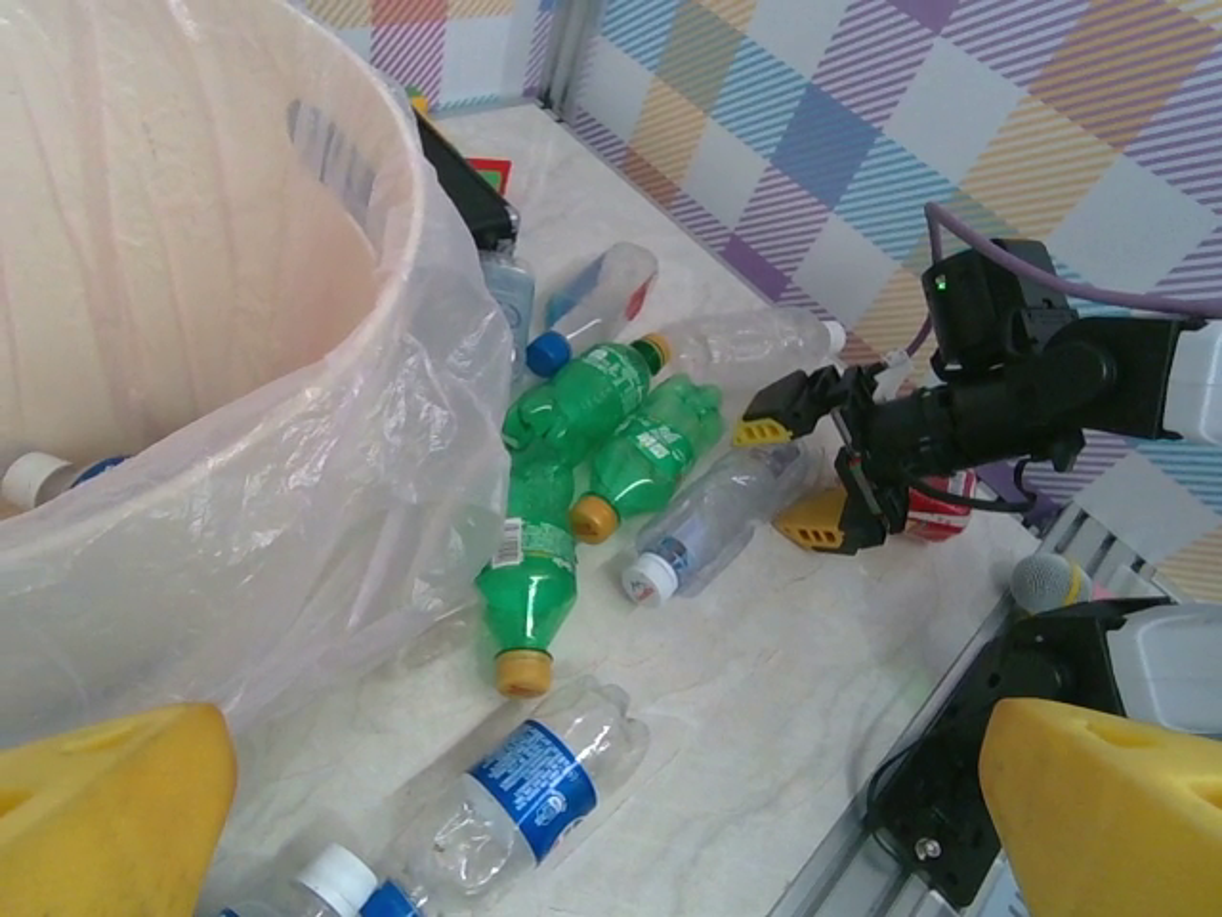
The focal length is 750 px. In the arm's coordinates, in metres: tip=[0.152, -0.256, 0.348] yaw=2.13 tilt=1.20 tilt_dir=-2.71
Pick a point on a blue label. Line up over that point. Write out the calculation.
Blue label: pixel (531, 774)
Spot straight below the gripper: below the picture
Gap right in the picture ≈ 0.049 m
Gap up in the picture ≈ 0.087 m
Picture right, in the arm's axes = (cos(yaw), sin(yaw)) = (cos(2.13), sin(2.13)) = (-0.531, 0.848)
Picture up, in the arm's axes = (-sin(yaw), cos(yaw)) = (-0.848, -0.531)
Move = gap right × picture right + gap up × picture up = 0.049 × (-0.531, 0.848) + 0.087 × (-0.848, -0.531) = (-0.100, -0.005) m
Goal = tip + move = (0.152, -0.256) + (-0.100, -0.005) = (0.052, -0.261) m
Length of the move = √((-0.100)² + (-0.005)²) = 0.100 m
Lined up to begin with (within 0.02 m)? 0.100 ≥ 0.02, so no
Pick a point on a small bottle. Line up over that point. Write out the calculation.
Small bottle: pixel (749, 486)
Spot straight below the gripper: below the picture
Gap right in the picture ≈ 0.195 m
Gap up in the picture ≈ 0.302 m
Picture right, in the arm's axes = (cos(yaw), sin(yaw)) = (cos(2.13), sin(2.13)) = (-0.531, 0.848)
Picture up, in the arm's axes = (-sin(yaw), cos(yaw)) = (-0.848, -0.531)
Move = gap right × picture right + gap up × picture up = 0.195 × (-0.531, 0.848) + 0.302 × (-0.848, -0.531) = (-0.360, 0.005) m
Goal = tip + move = (0.152, -0.256) + (-0.360, 0.005) = (-0.208, -0.251) m
Length of the move = √((-0.360)² + 0.005²) = 0.360 m
Lined up to begin with (within 0.02 m)? 0.360 ≥ 0.02, so no
